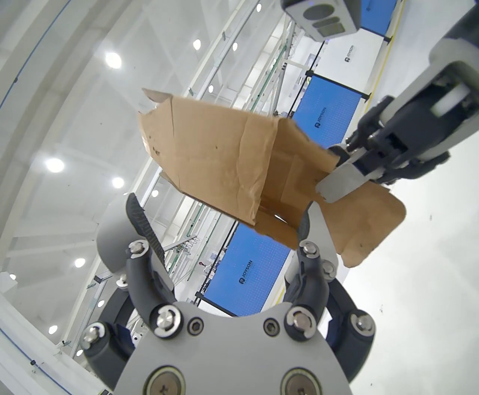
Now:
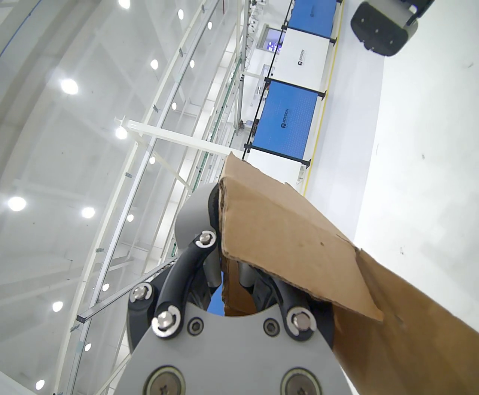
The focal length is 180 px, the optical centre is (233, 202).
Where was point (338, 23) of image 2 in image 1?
[396, 21]
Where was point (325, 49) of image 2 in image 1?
[378, 47]
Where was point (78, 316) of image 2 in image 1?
[96, 276]
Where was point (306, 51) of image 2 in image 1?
[356, 47]
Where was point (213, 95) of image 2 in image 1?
[252, 81]
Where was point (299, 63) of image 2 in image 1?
[346, 59]
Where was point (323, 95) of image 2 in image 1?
[367, 97]
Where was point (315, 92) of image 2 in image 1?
[358, 93]
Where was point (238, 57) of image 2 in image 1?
[284, 44]
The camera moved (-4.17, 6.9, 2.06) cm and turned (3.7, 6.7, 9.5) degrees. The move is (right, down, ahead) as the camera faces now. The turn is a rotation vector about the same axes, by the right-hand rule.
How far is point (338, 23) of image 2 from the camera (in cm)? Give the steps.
Same point in image 1: (396, 21)
Lens distortion: too large to triangulate
Depth by eye ~ 351.3 cm
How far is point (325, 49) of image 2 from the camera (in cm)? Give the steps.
Same point in image 1: (378, 47)
Lens distortion: too large to triangulate
Depth by eye ~ 343.1 cm
